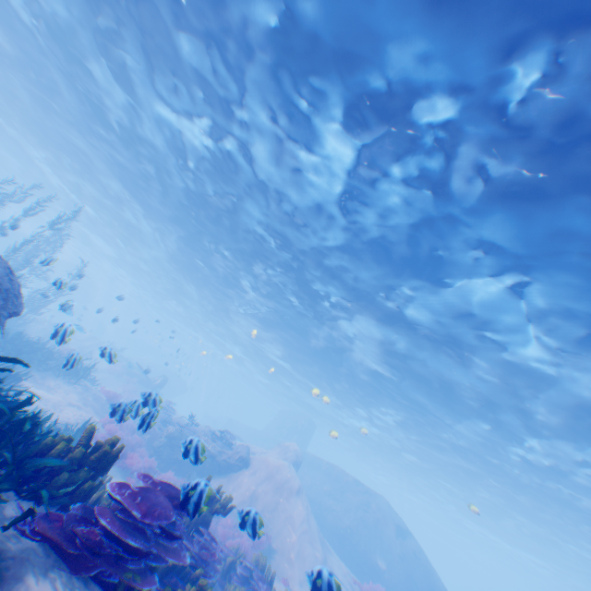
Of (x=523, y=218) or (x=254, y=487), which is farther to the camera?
(x=254, y=487)

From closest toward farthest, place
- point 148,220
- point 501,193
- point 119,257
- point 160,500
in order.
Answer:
point 160,500 < point 501,193 < point 148,220 < point 119,257

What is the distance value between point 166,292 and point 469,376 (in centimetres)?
3632

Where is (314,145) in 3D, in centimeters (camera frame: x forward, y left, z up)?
(1101, -71, 559)

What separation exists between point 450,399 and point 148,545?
2004 centimetres

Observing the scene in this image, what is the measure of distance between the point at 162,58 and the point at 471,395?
23.1m

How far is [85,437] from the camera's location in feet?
16.6

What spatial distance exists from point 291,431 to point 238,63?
38683 millimetres

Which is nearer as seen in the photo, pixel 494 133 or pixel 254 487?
pixel 494 133

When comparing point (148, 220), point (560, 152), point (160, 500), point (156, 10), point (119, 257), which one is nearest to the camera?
point (160, 500)

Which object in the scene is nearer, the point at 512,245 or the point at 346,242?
the point at 512,245

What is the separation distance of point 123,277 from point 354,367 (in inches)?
1658

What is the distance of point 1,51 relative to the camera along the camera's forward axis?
17922mm

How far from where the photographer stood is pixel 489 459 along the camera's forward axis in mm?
23188

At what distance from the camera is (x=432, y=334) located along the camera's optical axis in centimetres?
1552

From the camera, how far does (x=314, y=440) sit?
6731cm

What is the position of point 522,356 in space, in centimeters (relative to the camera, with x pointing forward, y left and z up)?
(1321, -1014, -275)

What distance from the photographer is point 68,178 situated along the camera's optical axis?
91.9 ft

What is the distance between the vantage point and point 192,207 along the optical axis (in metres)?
19.3

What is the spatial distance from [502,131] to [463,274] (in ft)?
17.7

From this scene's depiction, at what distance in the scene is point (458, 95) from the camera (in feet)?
25.0

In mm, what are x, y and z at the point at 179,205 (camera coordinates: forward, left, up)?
(20078, 7874, 6118)

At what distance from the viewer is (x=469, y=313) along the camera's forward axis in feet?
42.7
